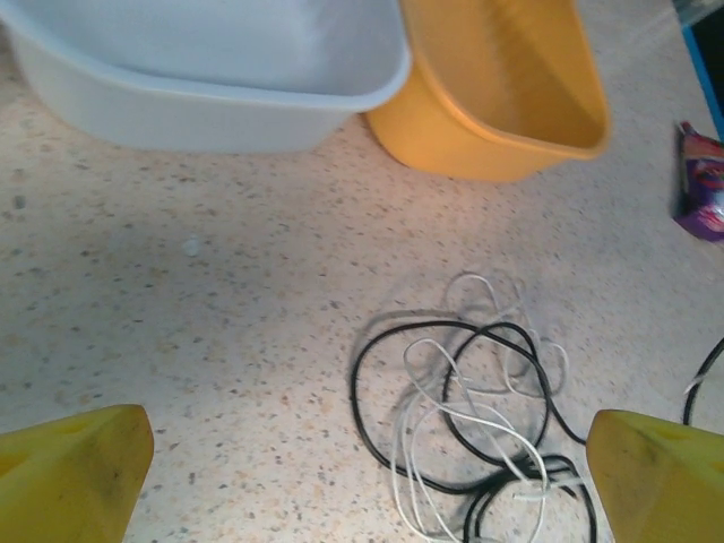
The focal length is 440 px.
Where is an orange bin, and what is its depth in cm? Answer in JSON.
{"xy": [501, 101], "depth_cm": 33.2}
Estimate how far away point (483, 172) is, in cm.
26.7
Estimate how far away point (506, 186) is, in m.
0.315
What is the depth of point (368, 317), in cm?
22.8
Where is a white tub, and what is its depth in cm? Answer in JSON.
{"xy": [283, 50], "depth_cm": 24.2}
